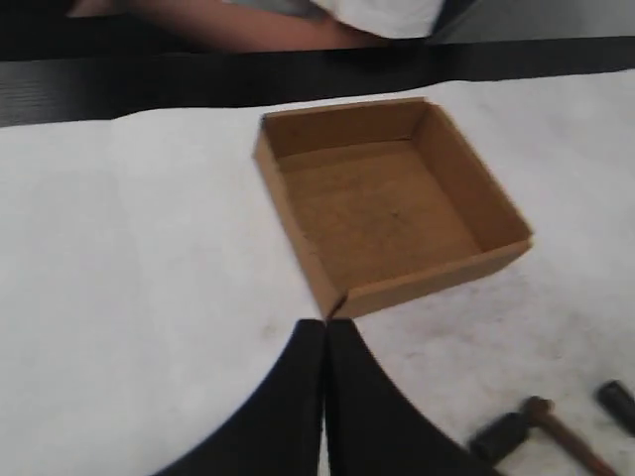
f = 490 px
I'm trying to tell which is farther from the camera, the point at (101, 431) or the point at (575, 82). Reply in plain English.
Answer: Comparing the point at (575, 82) and the point at (101, 431), the more distant object is the point at (575, 82).
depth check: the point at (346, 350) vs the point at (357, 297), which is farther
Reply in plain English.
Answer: Of the point at (346, 350) and the point at (357, 297), the one with the larger depth is the point at (357, 297).
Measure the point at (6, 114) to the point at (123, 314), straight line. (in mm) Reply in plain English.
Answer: The point at (123, 314) lies at a distance from the point at (6, 114) of about 177 mm.
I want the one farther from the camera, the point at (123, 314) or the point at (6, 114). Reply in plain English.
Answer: Seen from the camera, of the point at (123, 314) and the point at (6, 114) the further one is the point at (6, 114).
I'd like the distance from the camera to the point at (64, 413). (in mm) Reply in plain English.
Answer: The point at (64, 413) has a depth from the camera of 239 mm.
